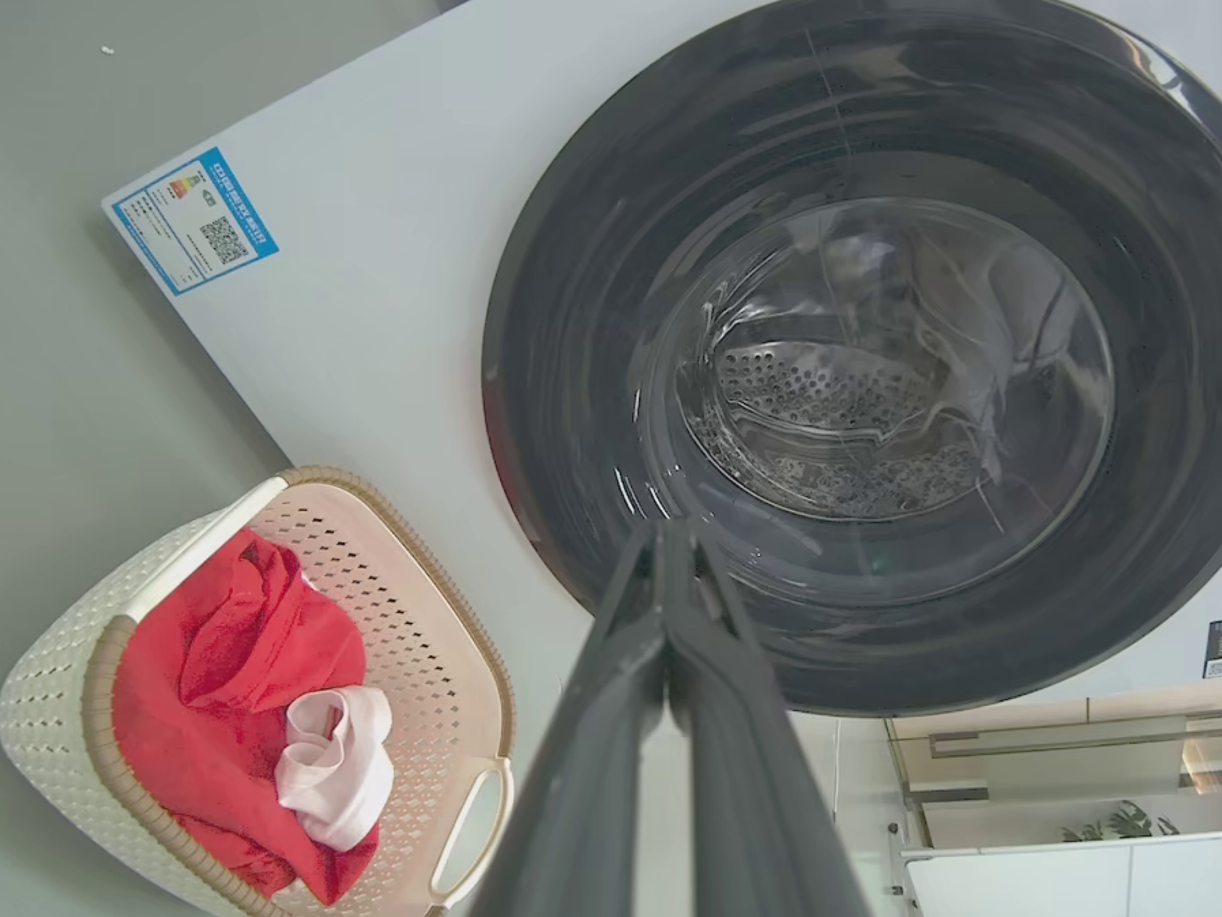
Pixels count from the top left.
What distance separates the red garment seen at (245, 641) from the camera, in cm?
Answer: 44.8cm from the camera.
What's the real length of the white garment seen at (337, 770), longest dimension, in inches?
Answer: 4.4in end to end.
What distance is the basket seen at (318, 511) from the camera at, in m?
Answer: Maybe 0.475m.
